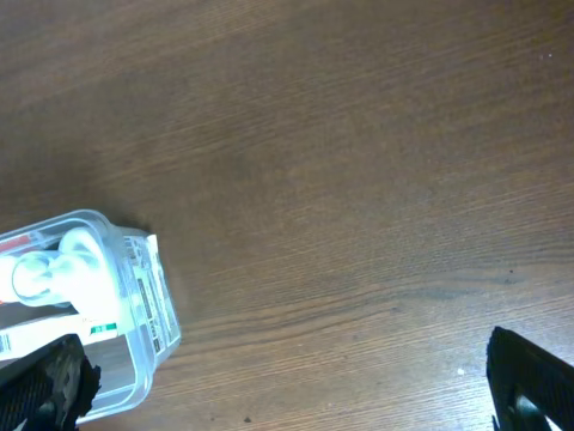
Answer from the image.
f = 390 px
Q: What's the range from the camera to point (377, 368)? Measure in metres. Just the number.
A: 0.326
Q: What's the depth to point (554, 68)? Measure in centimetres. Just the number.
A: 32.6
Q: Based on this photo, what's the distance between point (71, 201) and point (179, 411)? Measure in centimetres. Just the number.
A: 21.5
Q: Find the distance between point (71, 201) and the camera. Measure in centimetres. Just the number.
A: 35.3
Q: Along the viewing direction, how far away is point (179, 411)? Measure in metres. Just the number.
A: 0.337
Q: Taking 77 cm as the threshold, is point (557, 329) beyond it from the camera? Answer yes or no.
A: No
